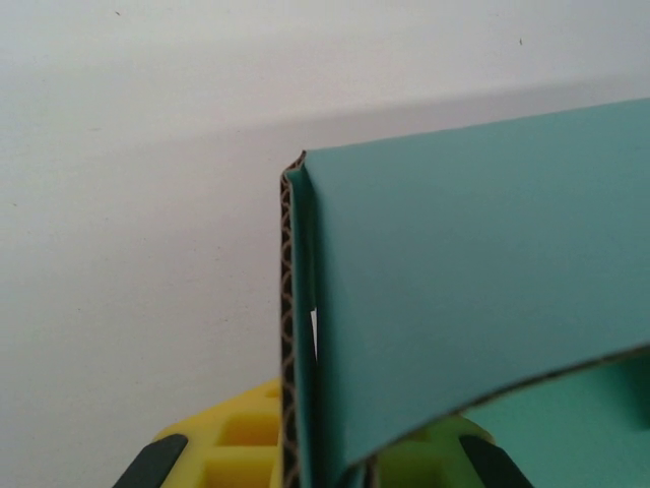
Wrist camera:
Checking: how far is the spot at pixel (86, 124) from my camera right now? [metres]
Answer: I'd say 0.161 metres.
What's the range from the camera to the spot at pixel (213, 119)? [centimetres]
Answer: About 16.6 centimetres.
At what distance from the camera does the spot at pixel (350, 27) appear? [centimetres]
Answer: I'd say 19.2 centimetres.
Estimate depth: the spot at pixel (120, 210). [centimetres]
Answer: It's 14.8 centimetres away.
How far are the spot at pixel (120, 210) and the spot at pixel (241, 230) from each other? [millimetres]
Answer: It's about 46 millimetres.
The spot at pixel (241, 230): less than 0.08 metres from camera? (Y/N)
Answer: N.
